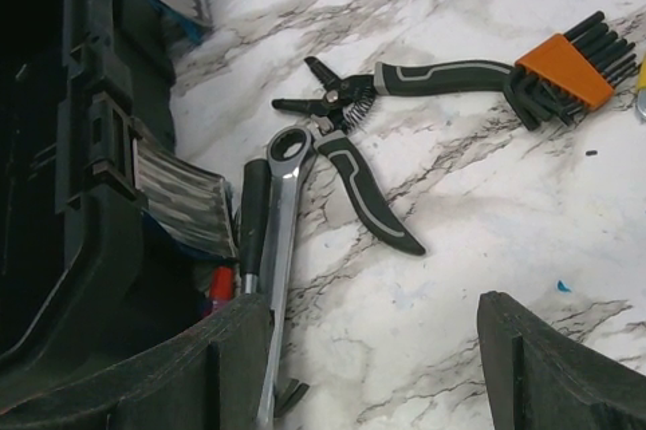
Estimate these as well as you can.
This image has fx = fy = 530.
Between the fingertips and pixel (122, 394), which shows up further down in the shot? In the shot, pixel (122, 394) appears further down.
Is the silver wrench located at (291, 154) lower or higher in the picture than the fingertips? In the picture, the silver wrench located at (291, 154) appears higher than the fingertips.
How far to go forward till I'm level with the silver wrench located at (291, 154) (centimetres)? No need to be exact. The silver wrench located at (291, 154) is 18 cm ahead.
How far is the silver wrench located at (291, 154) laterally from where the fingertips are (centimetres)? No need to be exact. 6 cm left, approximately.
